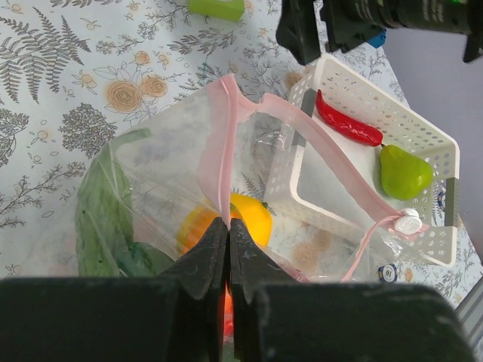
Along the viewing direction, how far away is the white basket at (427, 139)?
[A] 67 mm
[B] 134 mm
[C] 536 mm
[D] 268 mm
[C]
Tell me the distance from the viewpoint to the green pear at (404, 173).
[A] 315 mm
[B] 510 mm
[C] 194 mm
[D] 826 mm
[B]
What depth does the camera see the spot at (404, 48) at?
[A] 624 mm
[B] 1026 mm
[A]
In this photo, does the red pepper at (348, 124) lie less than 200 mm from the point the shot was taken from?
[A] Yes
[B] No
[B]
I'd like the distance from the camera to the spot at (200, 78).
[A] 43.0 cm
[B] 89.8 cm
[A]
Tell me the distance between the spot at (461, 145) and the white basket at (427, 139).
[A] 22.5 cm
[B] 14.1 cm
[B]
